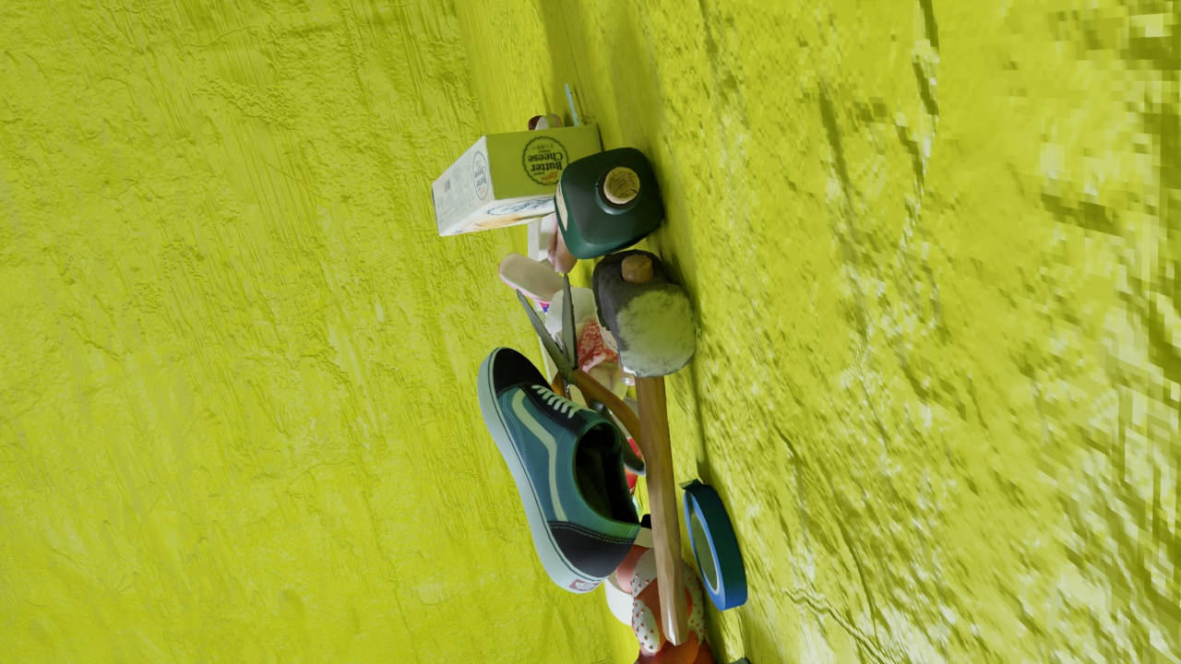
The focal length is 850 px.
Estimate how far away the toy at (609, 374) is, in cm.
82.9
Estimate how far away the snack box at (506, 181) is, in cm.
79.2
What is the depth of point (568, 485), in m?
0.641
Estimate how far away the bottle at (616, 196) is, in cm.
57.5
